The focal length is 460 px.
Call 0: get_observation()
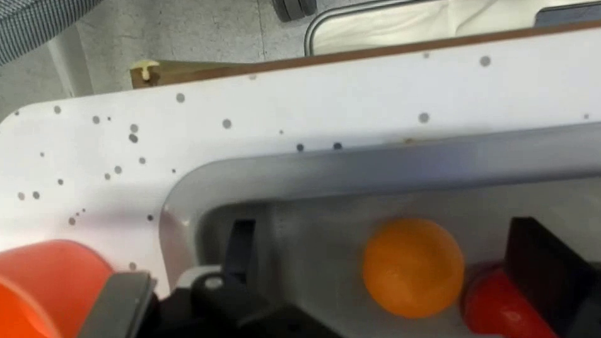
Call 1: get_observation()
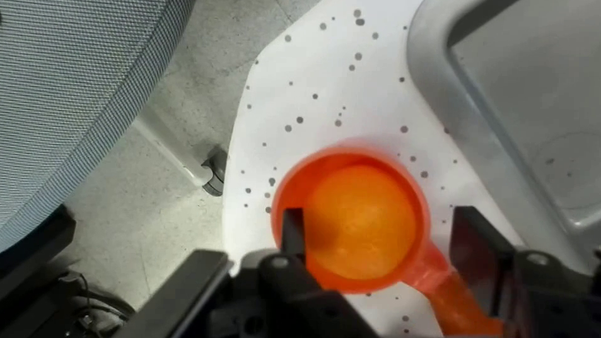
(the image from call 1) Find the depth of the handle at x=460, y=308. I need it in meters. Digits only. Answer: 0.183
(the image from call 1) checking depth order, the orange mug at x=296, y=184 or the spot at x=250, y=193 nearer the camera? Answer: orange mug at x=296, y=184
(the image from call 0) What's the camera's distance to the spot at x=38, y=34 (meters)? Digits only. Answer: 0.299
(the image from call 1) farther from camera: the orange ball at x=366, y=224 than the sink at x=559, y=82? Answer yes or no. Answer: No.
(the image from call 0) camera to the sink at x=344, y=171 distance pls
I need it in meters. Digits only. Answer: 0.147
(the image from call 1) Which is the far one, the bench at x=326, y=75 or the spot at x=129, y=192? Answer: spot at x=129, y=192
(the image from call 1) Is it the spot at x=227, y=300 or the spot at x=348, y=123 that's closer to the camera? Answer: spot at x=227, y=300
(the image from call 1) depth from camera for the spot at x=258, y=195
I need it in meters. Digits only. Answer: 0.224
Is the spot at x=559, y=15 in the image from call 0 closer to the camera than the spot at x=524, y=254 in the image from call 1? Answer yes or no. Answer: No.
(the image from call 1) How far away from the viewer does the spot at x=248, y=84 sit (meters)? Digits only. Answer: 0.204
